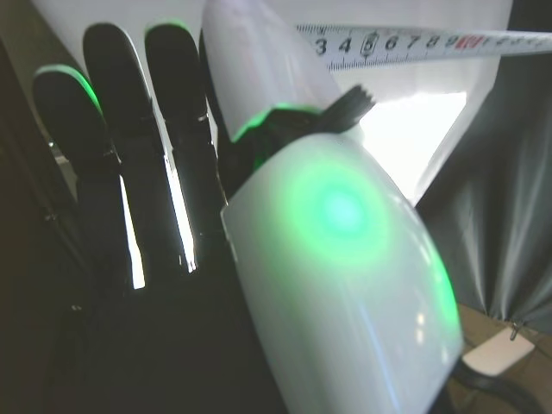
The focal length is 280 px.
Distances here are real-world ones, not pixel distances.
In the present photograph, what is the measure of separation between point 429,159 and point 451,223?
0.773 ft

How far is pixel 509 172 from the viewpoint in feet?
1.701

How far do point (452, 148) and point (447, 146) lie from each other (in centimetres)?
1.9

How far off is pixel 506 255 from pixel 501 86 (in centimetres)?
38.1

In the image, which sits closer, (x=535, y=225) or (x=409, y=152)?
(x=409, y=152)

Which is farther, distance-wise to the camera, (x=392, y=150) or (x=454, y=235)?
(x=454, y=235)

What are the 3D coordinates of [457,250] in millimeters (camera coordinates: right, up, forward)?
(404, -64, 604)

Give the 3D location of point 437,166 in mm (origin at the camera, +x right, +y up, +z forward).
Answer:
(253, 89, 427)

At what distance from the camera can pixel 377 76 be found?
296 mm

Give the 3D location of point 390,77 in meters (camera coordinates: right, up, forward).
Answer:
(0.128, 0.165, 0.306)

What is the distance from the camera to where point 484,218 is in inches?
22.20

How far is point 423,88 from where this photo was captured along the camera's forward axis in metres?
0.334

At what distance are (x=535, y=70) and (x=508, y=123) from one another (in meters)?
0.090

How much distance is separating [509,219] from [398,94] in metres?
0.449

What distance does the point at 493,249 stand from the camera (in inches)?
23.20

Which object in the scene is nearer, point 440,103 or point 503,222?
point 440,103

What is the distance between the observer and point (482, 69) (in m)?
0.374

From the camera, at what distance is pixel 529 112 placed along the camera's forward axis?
46.3 cm

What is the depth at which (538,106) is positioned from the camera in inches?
18.06

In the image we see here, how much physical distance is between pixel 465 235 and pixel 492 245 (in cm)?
6.7

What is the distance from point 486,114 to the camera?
428 millimetres
